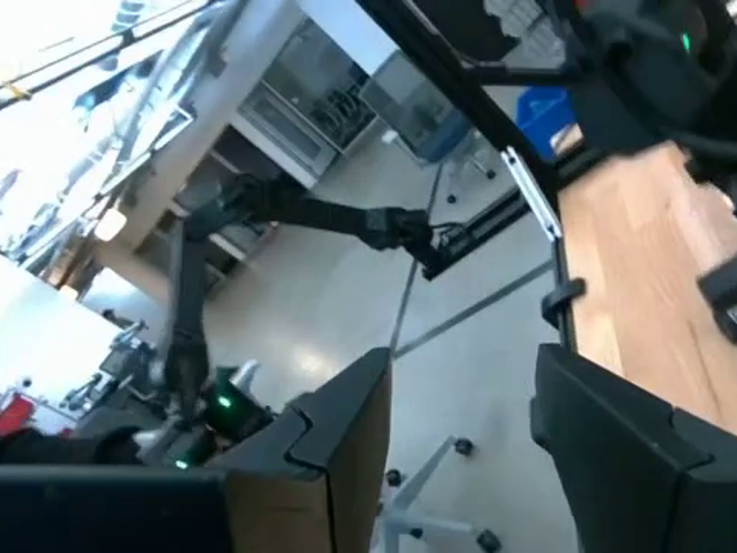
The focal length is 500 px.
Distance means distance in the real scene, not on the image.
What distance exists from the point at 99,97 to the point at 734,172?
225.21 inches

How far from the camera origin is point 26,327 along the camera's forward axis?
483.9 centimetres

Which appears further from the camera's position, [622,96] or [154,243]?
[154,243]

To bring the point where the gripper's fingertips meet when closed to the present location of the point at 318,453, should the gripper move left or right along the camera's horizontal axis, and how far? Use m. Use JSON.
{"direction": "left", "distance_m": 0.027}

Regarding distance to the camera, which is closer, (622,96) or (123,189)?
(622,96)

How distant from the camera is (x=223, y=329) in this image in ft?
18.051

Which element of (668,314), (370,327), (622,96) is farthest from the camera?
(370,327)

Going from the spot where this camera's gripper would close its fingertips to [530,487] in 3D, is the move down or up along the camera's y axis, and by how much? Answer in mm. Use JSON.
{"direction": "down", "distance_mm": 623}

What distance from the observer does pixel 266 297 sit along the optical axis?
5417mm

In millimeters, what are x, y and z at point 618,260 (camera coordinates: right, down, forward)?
(286, -18, 542)

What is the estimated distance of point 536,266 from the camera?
2197 millimetres

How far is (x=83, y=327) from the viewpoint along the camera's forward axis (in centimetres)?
506.5

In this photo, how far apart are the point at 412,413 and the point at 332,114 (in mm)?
4015

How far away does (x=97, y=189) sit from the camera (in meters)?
5.194

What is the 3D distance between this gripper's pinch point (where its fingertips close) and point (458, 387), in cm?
206.7

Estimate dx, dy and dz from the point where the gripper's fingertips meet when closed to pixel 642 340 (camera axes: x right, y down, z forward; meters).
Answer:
(0.240, 0.041, 0.339)

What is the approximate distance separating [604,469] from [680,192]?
1.862 feet

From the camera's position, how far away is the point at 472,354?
2.169 meters

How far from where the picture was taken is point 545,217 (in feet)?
2.227

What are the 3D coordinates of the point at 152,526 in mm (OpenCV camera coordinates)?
(-15, 18, 37)

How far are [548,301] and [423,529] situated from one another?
1269 mm

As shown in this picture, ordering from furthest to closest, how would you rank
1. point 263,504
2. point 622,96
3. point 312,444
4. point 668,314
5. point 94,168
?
point 94,168
point 668,314
point 622,96
point 312,444
point 263,504

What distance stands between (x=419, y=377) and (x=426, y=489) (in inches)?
25.50

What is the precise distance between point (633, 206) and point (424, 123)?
9.916 feet

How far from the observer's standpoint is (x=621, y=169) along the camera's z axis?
0.649 meters

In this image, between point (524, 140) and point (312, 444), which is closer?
point (312, 444)

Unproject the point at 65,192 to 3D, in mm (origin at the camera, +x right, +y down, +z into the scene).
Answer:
(-2944, -817, 5114)
